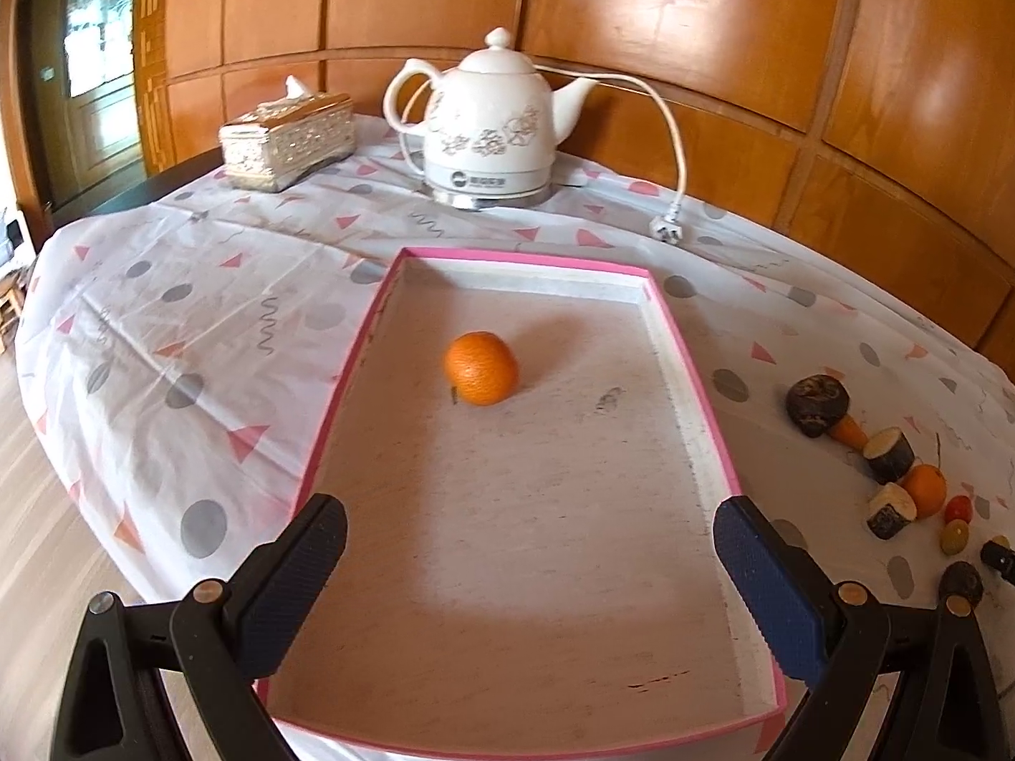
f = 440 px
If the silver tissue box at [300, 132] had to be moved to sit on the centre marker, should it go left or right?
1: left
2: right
2
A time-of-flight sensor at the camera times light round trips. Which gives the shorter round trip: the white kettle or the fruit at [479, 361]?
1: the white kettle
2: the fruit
2
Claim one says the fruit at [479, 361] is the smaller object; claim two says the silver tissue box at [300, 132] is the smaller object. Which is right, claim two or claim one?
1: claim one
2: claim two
1
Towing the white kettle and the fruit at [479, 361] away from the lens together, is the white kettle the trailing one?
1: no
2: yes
1
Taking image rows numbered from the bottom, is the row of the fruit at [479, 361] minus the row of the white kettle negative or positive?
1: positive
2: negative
2
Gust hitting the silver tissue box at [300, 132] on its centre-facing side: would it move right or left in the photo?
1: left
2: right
1
